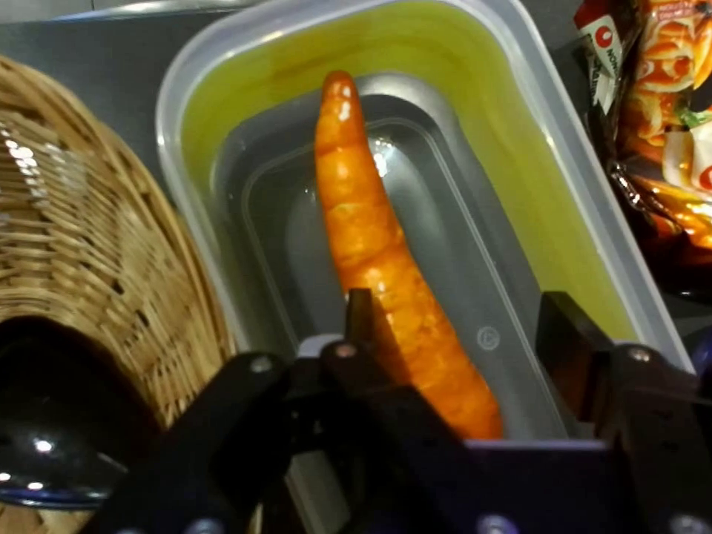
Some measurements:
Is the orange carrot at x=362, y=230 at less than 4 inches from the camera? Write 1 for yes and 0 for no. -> 0
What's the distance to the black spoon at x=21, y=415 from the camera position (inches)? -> Roughly 6.7 inches
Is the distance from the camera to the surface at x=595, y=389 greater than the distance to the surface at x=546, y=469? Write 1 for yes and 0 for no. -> 1
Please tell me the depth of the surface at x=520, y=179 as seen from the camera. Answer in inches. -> Roughly 7.6 inches
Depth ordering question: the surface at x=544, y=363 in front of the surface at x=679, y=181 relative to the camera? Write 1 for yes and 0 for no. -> 1
